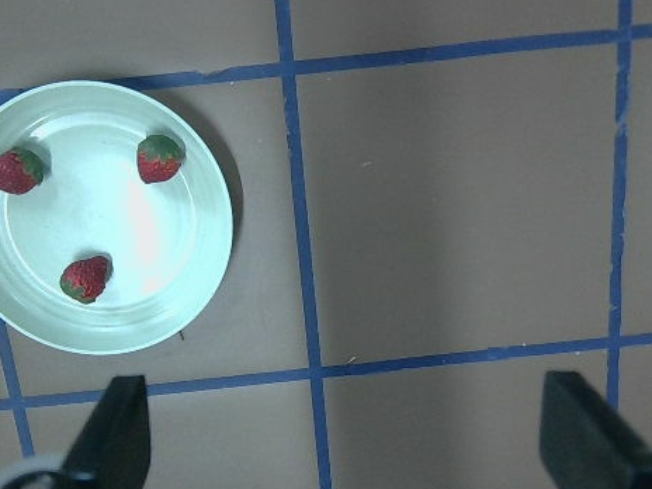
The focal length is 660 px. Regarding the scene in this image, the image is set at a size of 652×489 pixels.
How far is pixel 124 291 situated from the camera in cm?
48.9

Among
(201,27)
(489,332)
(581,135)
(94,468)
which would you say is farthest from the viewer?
(489,332)

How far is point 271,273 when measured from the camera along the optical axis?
0.501m

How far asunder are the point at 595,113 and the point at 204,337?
0.337 metres

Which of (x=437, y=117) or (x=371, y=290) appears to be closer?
(x=437, y=117)

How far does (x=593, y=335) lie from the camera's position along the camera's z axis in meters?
0.534

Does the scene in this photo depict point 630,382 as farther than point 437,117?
Yes

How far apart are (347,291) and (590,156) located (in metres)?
0.206

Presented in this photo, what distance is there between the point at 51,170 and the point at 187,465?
262 millimetres

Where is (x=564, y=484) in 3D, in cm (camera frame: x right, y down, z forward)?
(4.8, 4.8, 13.5)

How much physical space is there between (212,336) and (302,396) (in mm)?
88

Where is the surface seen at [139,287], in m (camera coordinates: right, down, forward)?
(-0.140, 0.032, 0.488)

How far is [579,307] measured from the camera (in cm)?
52.6

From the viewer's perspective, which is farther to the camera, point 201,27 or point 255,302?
point 255,302

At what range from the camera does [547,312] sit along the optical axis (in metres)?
0.525

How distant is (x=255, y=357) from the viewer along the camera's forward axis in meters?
0.520

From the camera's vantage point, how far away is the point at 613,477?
0.372ft

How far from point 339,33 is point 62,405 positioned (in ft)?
1.178

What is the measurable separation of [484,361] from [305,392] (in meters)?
0.145

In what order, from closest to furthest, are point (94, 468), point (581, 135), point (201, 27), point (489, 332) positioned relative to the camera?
point (94, 468) → point (201, 27) → point (581, 135) → point (489, 332)

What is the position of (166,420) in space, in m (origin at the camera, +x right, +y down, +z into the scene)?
(-0.129, 0.142, 0.530)

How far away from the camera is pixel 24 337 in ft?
1.648

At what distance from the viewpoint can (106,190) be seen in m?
0.469
